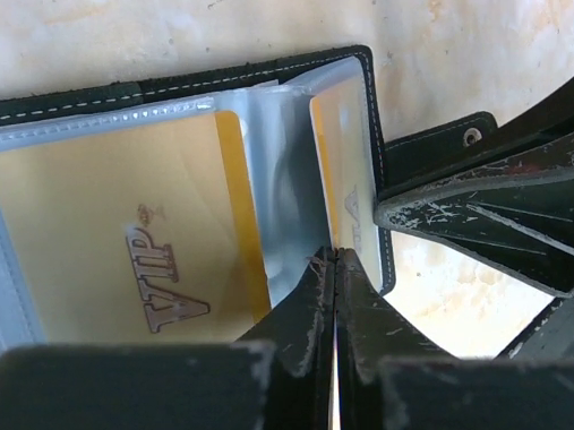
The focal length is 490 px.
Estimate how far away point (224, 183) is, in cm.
13.8
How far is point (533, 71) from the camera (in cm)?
28.9
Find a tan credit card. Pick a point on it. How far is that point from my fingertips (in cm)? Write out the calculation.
Where the fingertips would meet: at (336, 260), depth: about 14.9 cm
Tan credit card: at (126, 205), depth: about 12.4 cm
Forward = object depth - fingertip depth = 12.4 - 14.9 = -2.5 cm
Right of the fingertips: about -5.4 cm
Down from the fingertips: about -1.7 cm
Total distance = sqrt(forward^2 + right^2 + down^2) = sqrt((-2.5)^2 + (-5.4)^2 + (-1.7)^2) = 6.2 cm
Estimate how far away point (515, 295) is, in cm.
31.1
